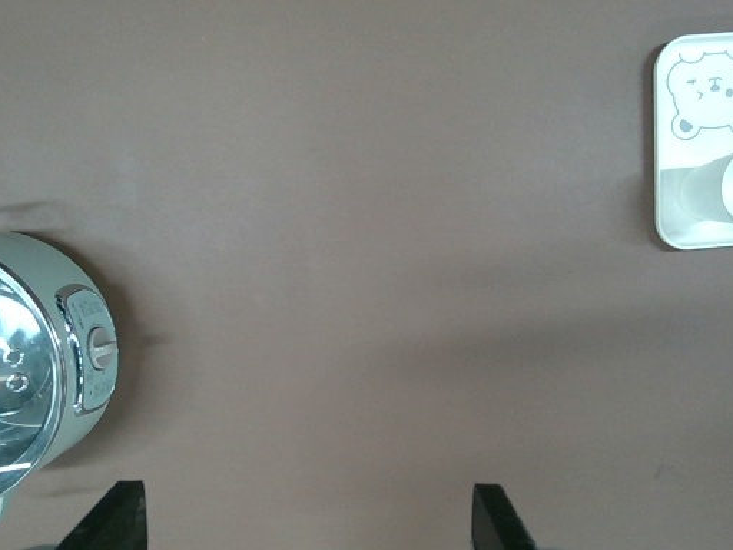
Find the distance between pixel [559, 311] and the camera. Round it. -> 0.62 m
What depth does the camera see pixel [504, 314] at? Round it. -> 0.62 m
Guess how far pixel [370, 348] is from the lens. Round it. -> 0.61 m
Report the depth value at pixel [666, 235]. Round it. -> 0.61 m
